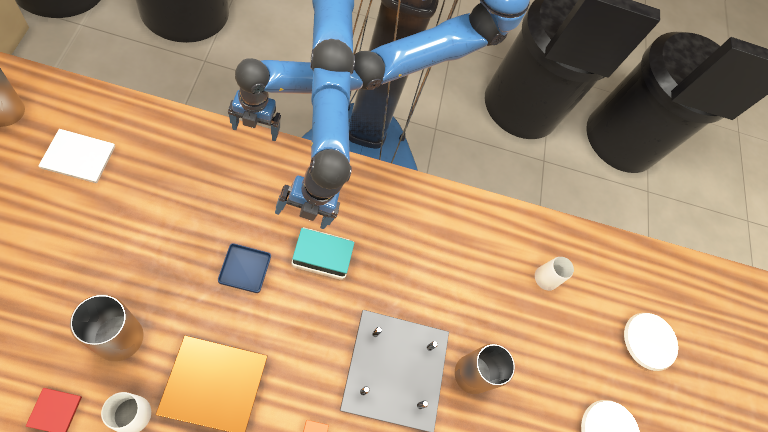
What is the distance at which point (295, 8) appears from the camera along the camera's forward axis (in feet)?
9.800

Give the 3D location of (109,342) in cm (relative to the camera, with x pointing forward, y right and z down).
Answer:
(123.6, -61.3, 28.2)

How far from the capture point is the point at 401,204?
175.0 centimetres

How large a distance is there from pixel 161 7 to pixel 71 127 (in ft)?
3.800

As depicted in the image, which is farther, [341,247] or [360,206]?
[360,206]

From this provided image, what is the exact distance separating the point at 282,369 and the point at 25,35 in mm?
2191

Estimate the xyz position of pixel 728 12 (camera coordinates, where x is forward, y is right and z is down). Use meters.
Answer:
(3.732, 2.322, -1.372)

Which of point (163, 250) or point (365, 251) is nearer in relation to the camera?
point (163, 250)

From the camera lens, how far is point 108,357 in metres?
1.352

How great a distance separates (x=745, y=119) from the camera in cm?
334.9

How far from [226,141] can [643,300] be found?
1420 millimetres

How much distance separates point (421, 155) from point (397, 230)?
1126 mm

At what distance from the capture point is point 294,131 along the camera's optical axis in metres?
2.679

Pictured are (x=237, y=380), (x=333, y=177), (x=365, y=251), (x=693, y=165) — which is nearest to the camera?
(x=333, y=177)

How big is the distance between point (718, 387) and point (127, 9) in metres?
2.986

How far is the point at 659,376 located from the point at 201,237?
4.697ft

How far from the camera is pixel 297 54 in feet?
9.405

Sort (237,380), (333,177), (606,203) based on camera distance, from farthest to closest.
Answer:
(606,203)
(237,380)
(333,177)

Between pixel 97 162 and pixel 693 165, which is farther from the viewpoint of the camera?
pixel 693 165

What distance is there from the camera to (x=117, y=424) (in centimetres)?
134.3

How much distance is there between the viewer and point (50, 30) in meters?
2.630

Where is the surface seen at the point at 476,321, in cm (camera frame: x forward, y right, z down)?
(164.3, 27.4, 31.3)

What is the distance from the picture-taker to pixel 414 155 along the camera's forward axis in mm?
2763
